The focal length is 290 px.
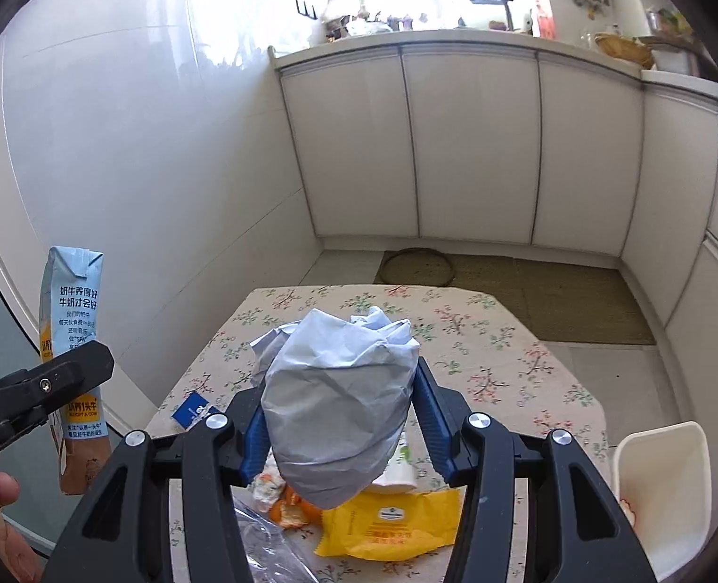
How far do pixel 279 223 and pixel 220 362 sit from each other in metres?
0.57

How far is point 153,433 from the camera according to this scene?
0.30 meters

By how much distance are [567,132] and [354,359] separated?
941 millimetres

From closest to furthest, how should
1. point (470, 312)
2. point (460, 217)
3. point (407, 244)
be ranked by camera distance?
point (470, 312)
point (460, 217)
point (407, 244)

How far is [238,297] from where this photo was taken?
2.363 feet

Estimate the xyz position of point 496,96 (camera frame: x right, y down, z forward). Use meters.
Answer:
(0.394, -0.548, 0.615)

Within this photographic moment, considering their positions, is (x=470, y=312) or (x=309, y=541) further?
(x=470, y=312)

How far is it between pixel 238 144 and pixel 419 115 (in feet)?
1.69

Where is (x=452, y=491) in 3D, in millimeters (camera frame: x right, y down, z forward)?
(93, 193, 221)

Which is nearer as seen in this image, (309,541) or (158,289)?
(309,541)

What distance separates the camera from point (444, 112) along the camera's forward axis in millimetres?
697

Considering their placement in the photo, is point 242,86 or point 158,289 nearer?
point 158,289

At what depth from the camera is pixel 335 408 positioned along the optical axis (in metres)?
0.09

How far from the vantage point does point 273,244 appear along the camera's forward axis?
2.806ft

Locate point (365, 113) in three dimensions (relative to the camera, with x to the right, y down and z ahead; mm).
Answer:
(24, -540, 762)

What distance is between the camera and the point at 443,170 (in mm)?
812

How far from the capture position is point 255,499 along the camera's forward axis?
0.709 feet

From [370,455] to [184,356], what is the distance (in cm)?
60.7

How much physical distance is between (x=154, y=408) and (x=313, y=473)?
0.44 meters

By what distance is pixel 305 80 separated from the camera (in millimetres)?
730

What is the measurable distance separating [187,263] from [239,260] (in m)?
0.18

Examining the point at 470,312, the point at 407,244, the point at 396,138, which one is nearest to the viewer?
the point at 470,312

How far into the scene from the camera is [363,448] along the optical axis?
8.5 cm
